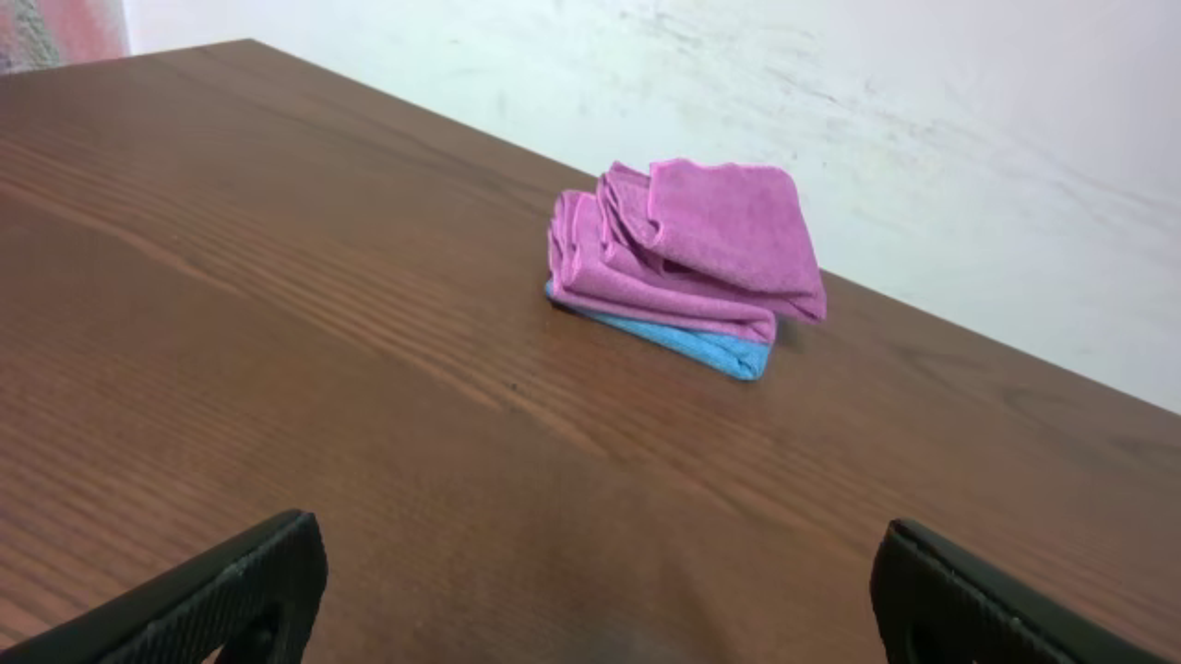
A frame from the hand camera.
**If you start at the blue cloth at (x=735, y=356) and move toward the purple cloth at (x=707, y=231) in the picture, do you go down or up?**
Up.

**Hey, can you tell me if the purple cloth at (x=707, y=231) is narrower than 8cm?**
No.

